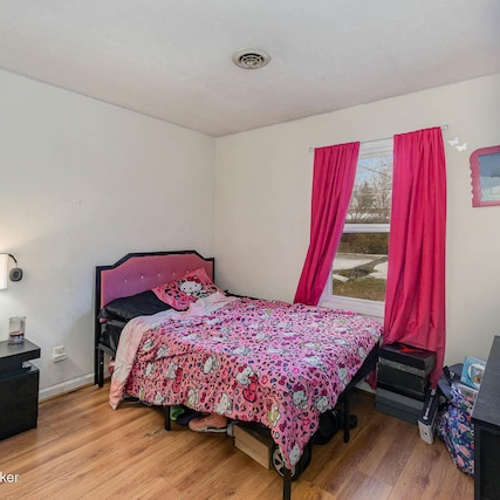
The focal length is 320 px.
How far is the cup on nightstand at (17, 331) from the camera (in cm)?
236.3
